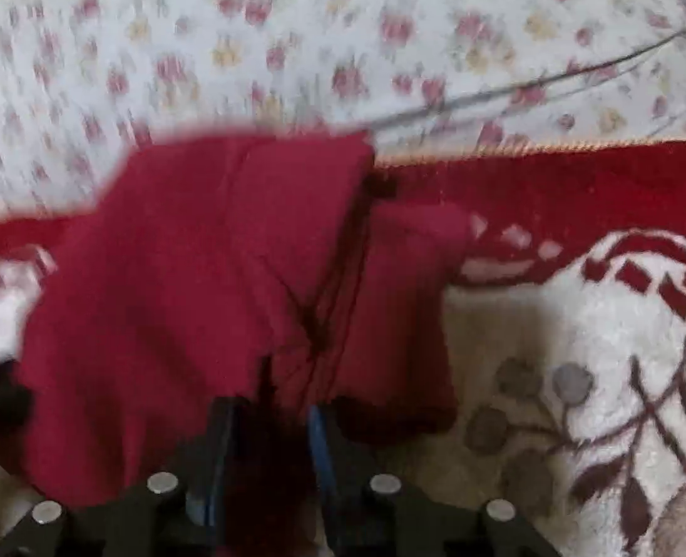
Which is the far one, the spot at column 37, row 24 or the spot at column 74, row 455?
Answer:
spot at column 37, row 24
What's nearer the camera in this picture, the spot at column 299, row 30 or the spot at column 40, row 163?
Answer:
spot at column 299, row 30
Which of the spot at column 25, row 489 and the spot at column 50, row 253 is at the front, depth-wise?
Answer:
spot at column 25, row 489
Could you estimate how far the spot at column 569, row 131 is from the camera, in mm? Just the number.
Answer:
263
